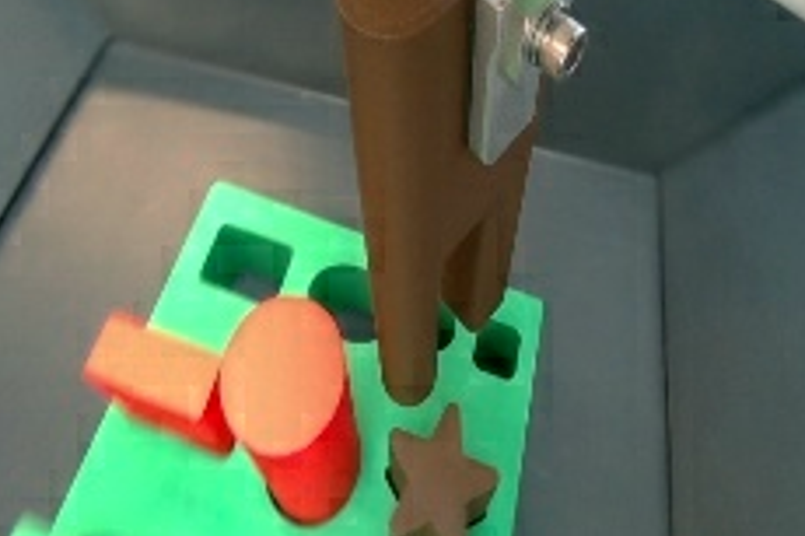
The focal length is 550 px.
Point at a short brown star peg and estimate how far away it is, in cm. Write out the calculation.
Position in the image: (439, 488)
Edges: (400, 497), (488, 497)
Size in the image = 488 − 400 = 88 px
Actual size ≈ 4.1 cm
Depth = focal length × actual size ÷ size in the image = 550 × 4.1 ÷ 88 = 25.6 cm
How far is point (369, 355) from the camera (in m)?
0.325
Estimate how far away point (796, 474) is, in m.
0.296
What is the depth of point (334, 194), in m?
0.430
